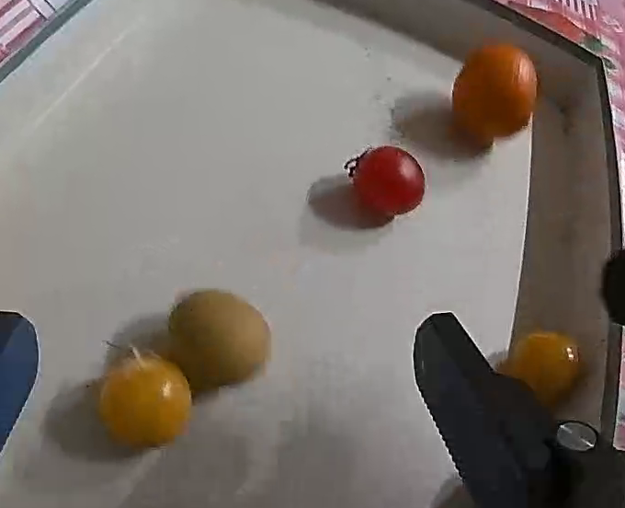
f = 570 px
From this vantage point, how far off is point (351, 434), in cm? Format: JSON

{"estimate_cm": 15.6}

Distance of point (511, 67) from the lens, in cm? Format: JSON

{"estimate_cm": 20.5}

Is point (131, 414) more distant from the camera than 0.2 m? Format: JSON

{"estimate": false}

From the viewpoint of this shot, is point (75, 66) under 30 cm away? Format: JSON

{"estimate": true}

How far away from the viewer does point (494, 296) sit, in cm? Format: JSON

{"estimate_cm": 19.3}

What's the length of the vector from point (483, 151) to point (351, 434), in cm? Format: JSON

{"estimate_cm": 13.3}

